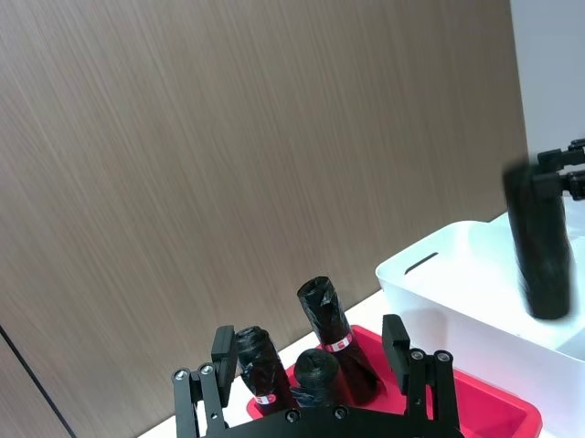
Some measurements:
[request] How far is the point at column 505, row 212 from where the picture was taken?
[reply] Around 0.823 meters
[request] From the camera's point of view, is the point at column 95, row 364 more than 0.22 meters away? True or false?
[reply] True
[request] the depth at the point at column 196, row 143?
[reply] Around 0.503 meters
